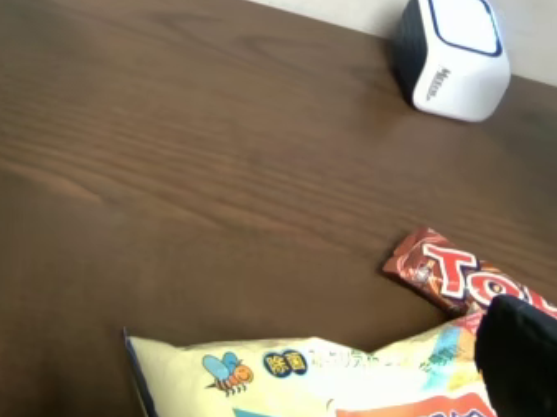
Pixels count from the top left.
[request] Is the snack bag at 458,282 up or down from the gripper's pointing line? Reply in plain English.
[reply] For pointing at the snack bag at 458,282, the required vertical shift in gripper coordinates is down.
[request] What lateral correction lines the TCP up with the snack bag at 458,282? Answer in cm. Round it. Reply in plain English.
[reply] To be in line with the snack bag at 458,282, the fingertips should slide 14 centimetres right.
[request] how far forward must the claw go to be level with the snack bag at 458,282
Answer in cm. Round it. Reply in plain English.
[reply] Measured along the approach axis, the fingertips are short of the snack bag at 458,282 by 18 centimetres.
